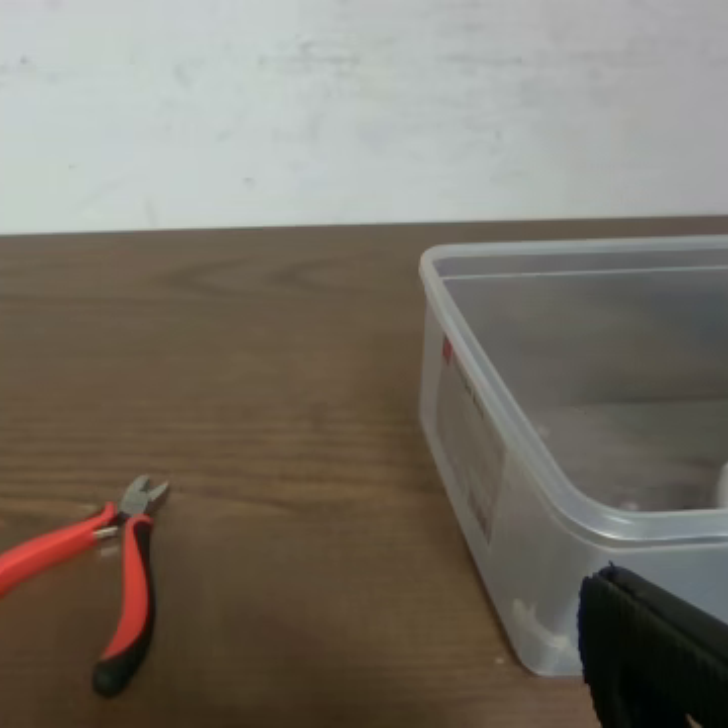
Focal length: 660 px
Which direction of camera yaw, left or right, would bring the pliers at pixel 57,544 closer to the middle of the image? left
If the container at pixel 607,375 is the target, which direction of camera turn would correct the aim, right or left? right
